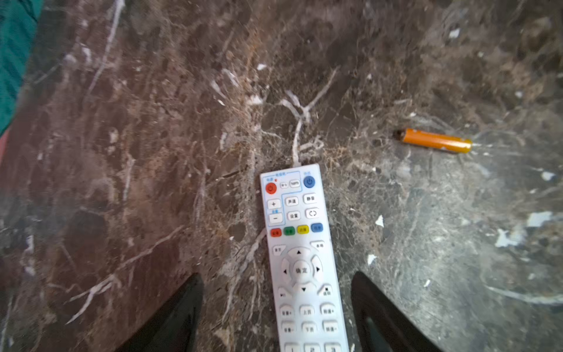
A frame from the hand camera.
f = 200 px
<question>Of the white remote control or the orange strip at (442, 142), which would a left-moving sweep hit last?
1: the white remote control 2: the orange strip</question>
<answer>1</answer>
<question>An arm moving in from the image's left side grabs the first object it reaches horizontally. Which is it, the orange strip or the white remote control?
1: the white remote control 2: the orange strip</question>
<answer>1</answer>
